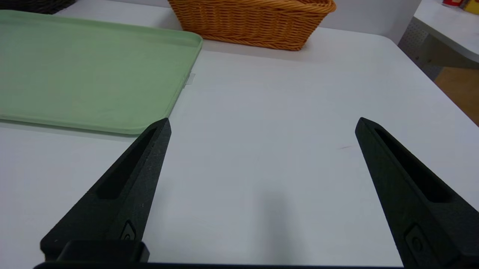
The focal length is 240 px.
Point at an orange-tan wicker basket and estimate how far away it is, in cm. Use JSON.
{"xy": [270, 23], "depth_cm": 41.0}
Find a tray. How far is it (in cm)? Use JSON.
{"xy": [94, 74], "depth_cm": 32.8}
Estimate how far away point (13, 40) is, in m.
0.371
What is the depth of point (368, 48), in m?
0.506
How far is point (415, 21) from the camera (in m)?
0.752
